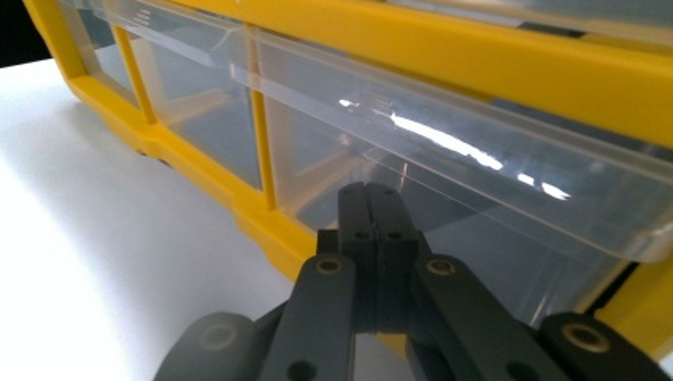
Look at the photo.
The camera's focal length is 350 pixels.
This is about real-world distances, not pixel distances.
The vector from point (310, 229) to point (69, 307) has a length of 0.109 m.
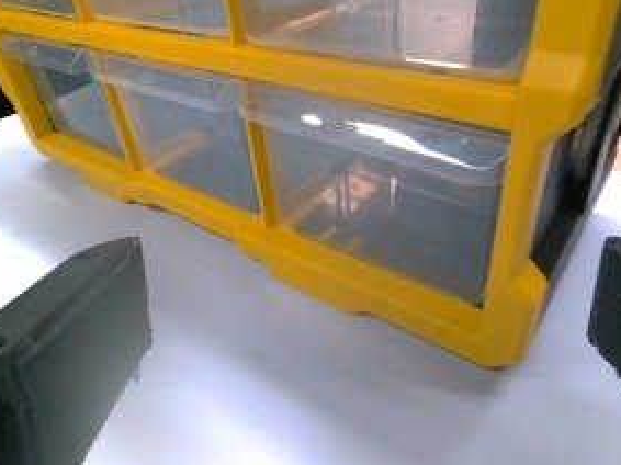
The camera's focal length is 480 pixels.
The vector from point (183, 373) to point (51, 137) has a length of 0.262 m.
